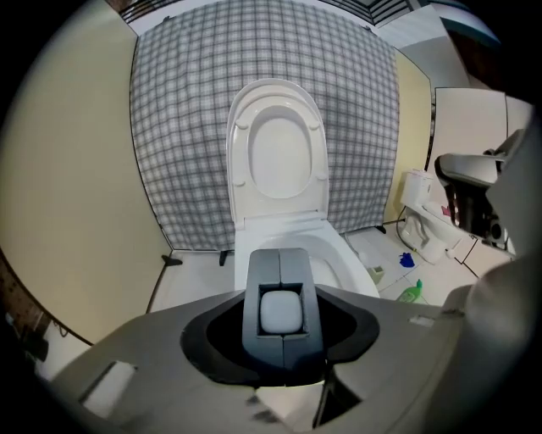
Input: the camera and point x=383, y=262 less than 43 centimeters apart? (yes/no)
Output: No.
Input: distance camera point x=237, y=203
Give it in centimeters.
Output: Around 43.4 centimeters.
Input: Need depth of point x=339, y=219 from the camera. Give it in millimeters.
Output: About 930 millimeters from the camera.
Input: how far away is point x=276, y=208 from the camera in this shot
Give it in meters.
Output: It's roughly 0.460 meters from the lens.
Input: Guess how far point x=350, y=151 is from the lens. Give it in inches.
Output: The depth is 26.7 inches.
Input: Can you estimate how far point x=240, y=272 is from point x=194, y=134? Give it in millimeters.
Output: 693 millimeters or so.
